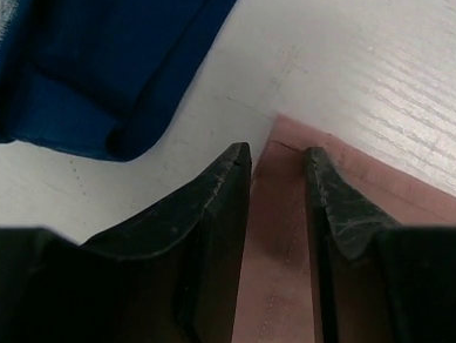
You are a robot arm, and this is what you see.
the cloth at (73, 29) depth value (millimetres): 149
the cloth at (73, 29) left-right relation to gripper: left
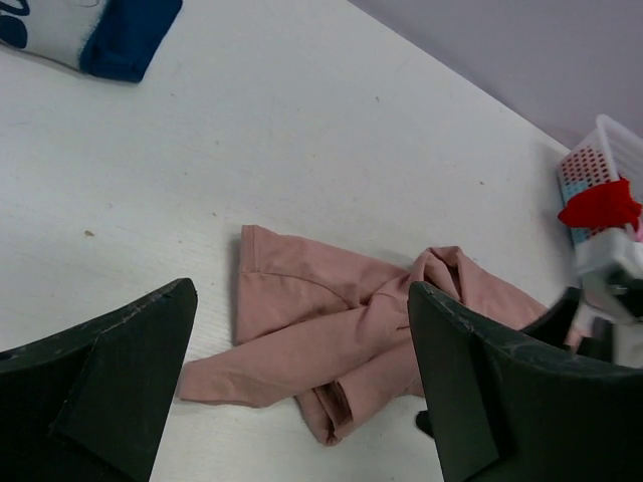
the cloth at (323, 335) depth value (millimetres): 346
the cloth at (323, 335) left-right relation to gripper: right
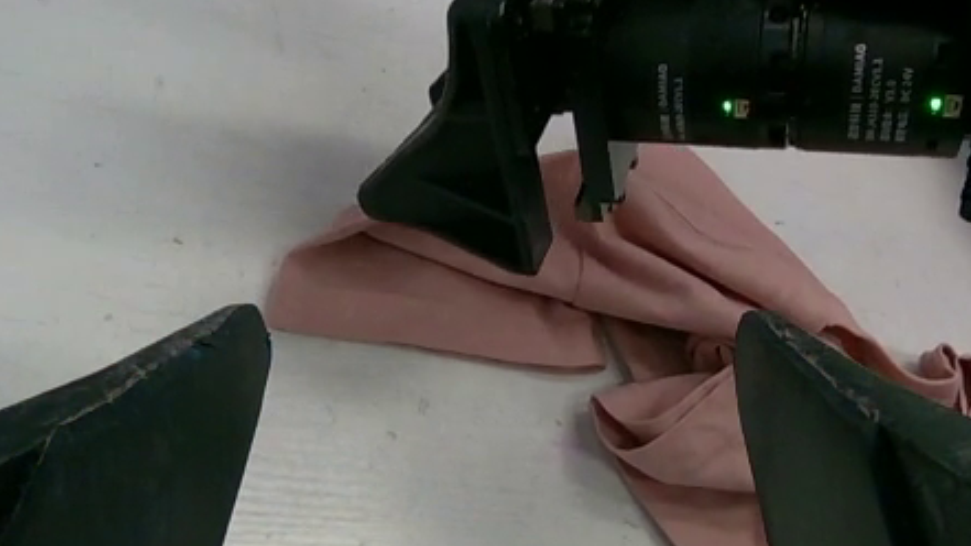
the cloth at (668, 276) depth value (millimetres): 414
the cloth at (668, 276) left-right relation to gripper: right
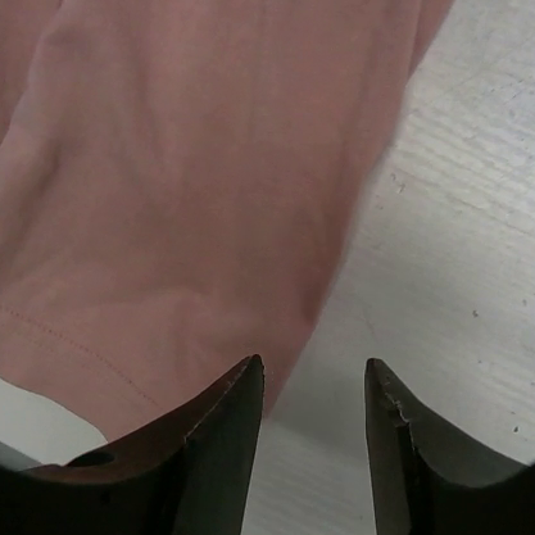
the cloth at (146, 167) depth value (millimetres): 182
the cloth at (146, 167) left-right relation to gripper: left
